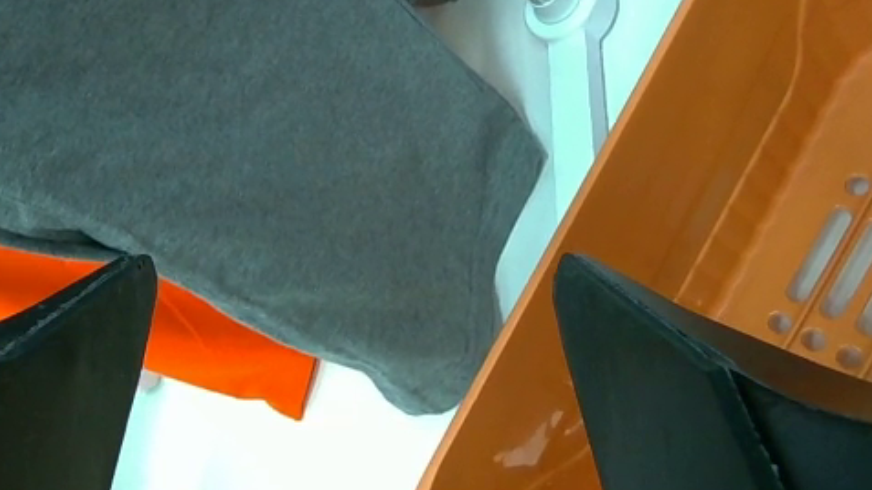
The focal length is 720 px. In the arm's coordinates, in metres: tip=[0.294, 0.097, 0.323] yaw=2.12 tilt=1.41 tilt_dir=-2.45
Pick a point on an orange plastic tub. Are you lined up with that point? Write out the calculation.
Orange plastic tub: pixel (761, 189)
Where the gripper would land, going straight down: (767, 424)
Error right in the image ≈ 0.034 m
Error up in the image ≈ 0.105 m
Image right, in the arm's axes = (cos(yaw), sin(yaw)) = (cos(2.12), sin(2.12)) = (-0.522, 0.853)
Image up, in the arm's axes = (-sin(yaw), cos(yaw)) = (-0.853, -0.522)
Move = error right × image right + error up × image up = 0.034 × (-0.522, 0.853) + 0.105 × (-0.853, -0.522) = (-0.107, -0.026) m
Target = tip + move = (0.294, 0.097) + (-0.107, -0.026) = (0.187, 0.071) m
Distance to move = √((-0.107)² + (-0.026)²) = 0.110 m
Lined up (within 0.02 m)? 0.110 ≥ 0.02, so no
